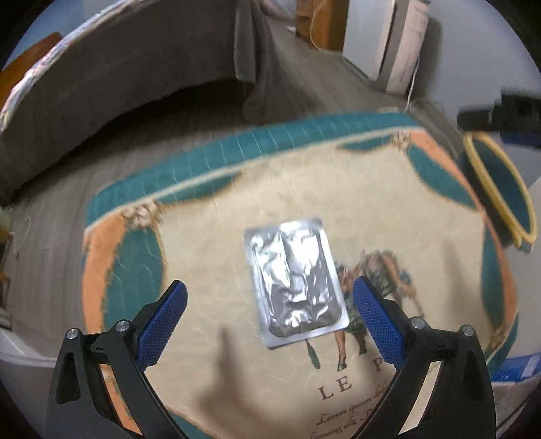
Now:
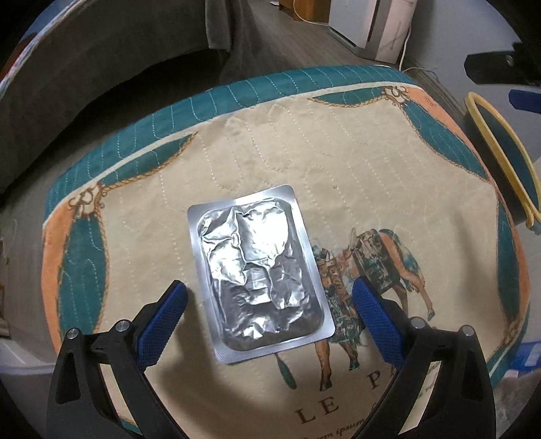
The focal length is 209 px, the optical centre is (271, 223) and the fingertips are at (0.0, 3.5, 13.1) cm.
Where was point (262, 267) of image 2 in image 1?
[301, 275]
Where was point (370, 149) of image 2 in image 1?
[378, 189]
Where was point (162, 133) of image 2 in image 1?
[214, 165]
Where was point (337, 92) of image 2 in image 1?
[354, 140]
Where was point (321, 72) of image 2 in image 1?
[341, 121]
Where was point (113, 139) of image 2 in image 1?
[166, 163]
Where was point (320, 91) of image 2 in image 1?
[341, 139]
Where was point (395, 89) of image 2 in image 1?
[400, 136]
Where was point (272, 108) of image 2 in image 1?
[304, 154]
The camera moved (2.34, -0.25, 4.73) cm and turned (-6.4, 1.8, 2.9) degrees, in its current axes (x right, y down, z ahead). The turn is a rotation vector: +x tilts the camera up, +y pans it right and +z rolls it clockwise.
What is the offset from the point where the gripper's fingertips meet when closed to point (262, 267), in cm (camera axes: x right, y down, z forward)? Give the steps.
Match in image 1: (301, 275)
Lens distortion: small
With the camera's turn undone = (301, 275) rotated by (6.4, -1.8, -2.9) degrees = (296, 249)
Shift in x = 296 - 262 = 34 px
Pixels from centre = 296 - 271 = 25 px
Depth = (focal length * move right - pixels from centre * move ahead) / shift = (209 * 2.34 - 25 * 4.73) / 34 = (489.06 - 118.25) / 34 = 370.81 / 34 = 10.9 cm
Right of the camera = (x - centre x) * depth / focal length = (262 - 271) * 10.9 / 209 = -0.5 cm
Down from the camera = (y - centre y) * depth / focal length = (267 - 223) * 10.9 / 209 = 2.3 cm
Offset = (right, down, depth) - fingertips = (-0.5, 2.3, 10.9) - (0.0, 3.5, 13.1) = (-0.5, -1.2, -2.2) cm
Would closing now pinch that exact spot? maybe
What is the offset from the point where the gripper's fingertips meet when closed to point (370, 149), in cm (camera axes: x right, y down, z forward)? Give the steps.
Match in image 1: (378, 189)
Lens distortion: too large to triangulate
Estimated depth ~ 14.7 cm
Right of the camera ~ 8.0 cm
Down from the camera ~ -5.9 cm
Offset = (right, down, depth) - fingertips = (8.0, -5.9, 14.7) - (0.0, 3.5, 13.1) = (8.0, -9.4, 1.6) cm
Would closing now pinch that exact spot? no
